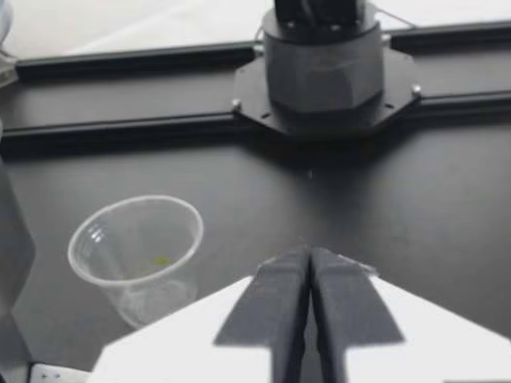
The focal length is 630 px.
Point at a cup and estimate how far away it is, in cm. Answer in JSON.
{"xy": [135, 257], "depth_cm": 49.2}
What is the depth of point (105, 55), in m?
0.77
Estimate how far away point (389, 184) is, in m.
0.57
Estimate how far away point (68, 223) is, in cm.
56.5
